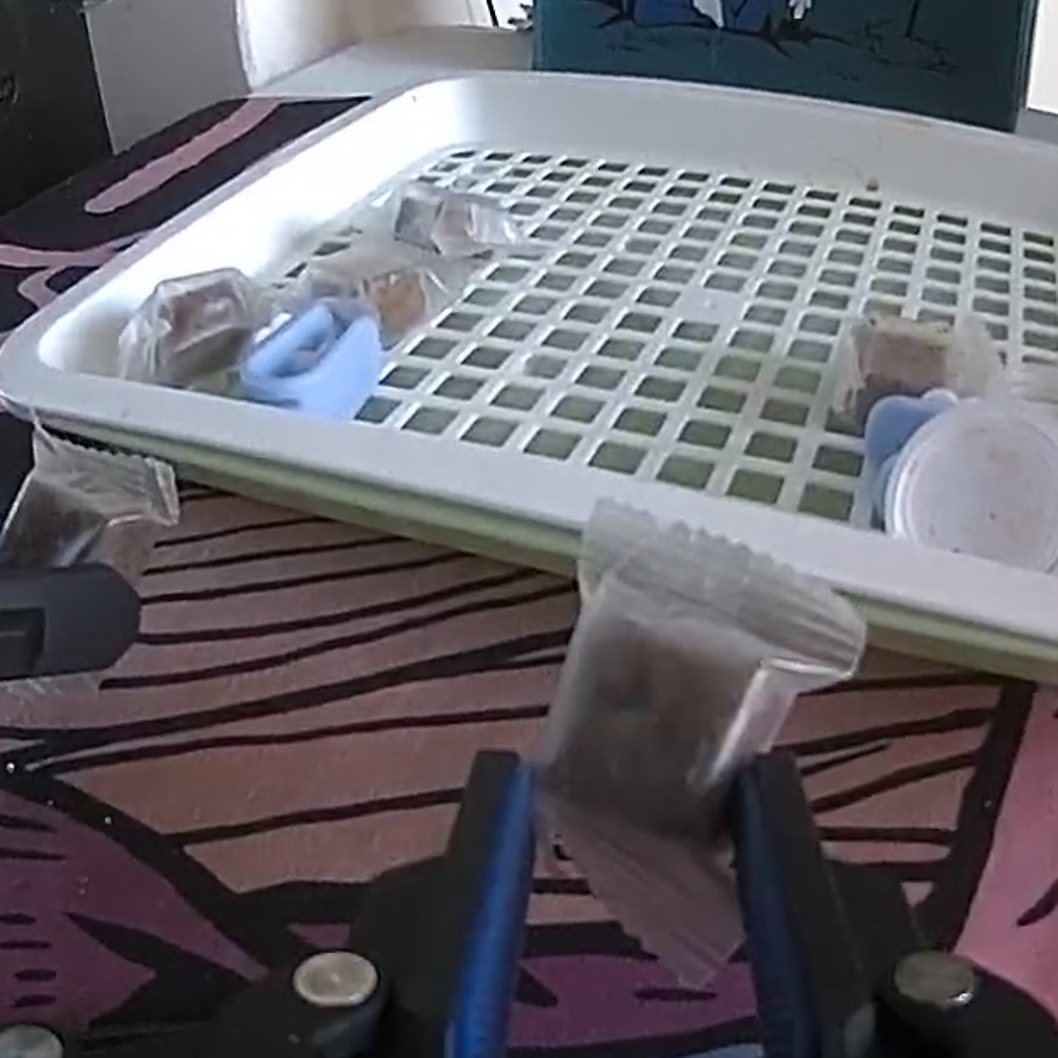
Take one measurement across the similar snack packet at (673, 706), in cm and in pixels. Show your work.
Real size: about 4.7 cm
Edges: (595, 885), (744, 545)
Size in pixels = sqrt((744 - 595)^2 + (885 - 545)^2) = 371 px
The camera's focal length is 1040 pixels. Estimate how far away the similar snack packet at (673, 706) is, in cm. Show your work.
Distance = focal length * real size / size in pixels = 1040 * 4.7 / 371 = 13.2 cm
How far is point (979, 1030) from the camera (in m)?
0.07
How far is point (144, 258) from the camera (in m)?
0.27
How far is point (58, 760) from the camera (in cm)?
17.6
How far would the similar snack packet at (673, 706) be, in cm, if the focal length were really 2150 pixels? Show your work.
Distance = focal length * real size / size in pixels = 2150 * 4.7 / 371 = 27.2 cm
